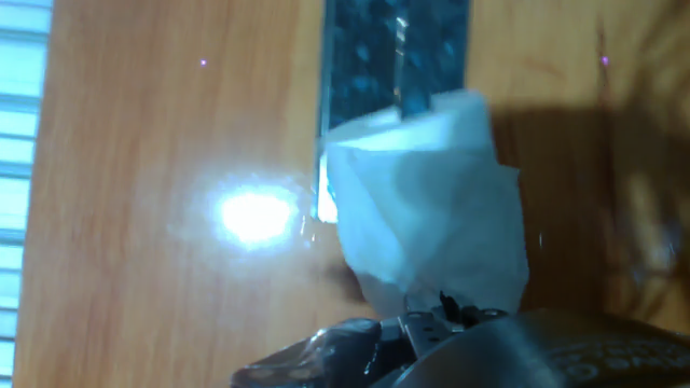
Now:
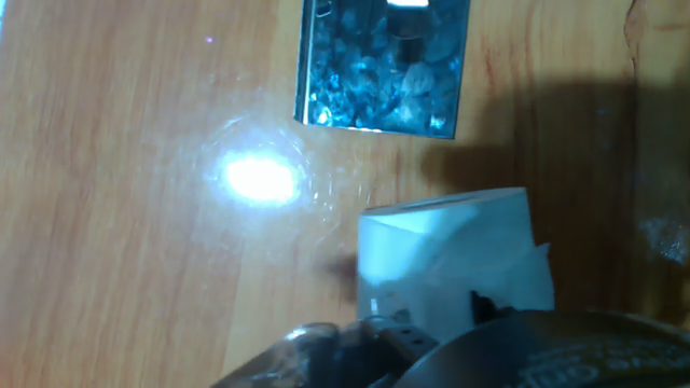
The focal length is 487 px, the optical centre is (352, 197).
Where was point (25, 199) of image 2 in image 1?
[62, 303]
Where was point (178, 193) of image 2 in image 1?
[204, 285]
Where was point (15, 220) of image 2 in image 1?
[53, 323]
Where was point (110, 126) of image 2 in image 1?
[138, 229]
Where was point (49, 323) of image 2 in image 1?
out of view
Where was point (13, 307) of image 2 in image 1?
out of view
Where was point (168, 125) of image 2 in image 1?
[192, 223]
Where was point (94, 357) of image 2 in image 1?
out of view
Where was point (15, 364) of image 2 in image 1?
out of view
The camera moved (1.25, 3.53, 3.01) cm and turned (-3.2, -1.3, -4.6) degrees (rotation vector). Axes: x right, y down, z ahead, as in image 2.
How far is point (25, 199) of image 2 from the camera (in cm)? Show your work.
Match in image 1: (62, 303)
Lens distortion: small
Without the rotation = (62, 303) rotated by (3.2, 1.3, 4.6) degrees = (73, 251)
Disparity in y = 251 − 199 = 52 px
Pixels from centre = 251 − 197 = 54 px
Depth = (focal length × move down − pixels from centre × move ahead) / disparity = (487 × 3.53 − 54 × 3.01) / 52 = (1719.11 − 162.54) / 52 = 1556.57 / 52 = 29.9 cm
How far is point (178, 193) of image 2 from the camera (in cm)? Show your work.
Match in image 1: (204, 285)
Lens distortion: small
Without the rotation = (204, 285) rotated by (3.2, 1.3, 4.6) degrees = (212, 245)
Disparity in y = 245 − 193 = 52 px
Pixels from centre = 245 − 197 = 48 px
Depth = (focal length × move down − pixels from centre × move ahead) / disparity = (487 × 3.53 − 48 × 3.01) / 52 = (1719.11 − 144.48) / 52 = 1574.63 / 52 = 30.3 cm
